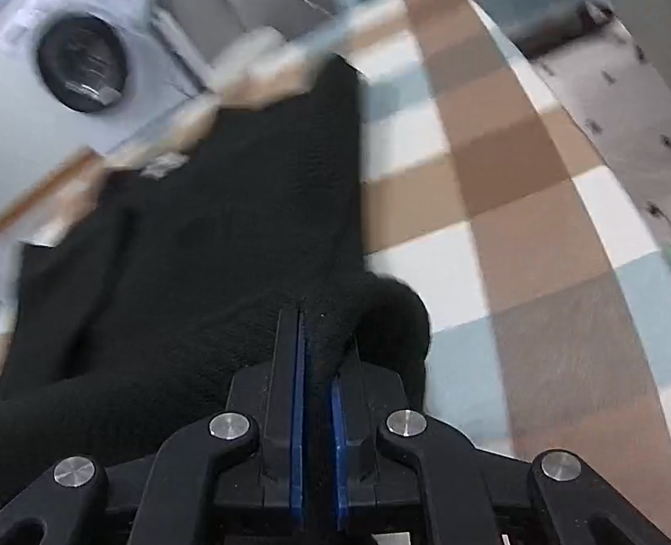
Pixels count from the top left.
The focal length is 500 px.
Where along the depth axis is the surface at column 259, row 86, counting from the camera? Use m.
It's roughly 0.519 m from the lens.
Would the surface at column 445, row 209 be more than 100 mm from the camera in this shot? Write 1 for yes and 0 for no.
1
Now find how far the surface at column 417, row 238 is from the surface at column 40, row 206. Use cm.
I'd say 247.7 cm.
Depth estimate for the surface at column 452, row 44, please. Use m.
About 0.374 m from the camera.
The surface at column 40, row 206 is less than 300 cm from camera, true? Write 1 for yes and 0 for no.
1
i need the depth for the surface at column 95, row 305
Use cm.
Looks like 37.6 cm.
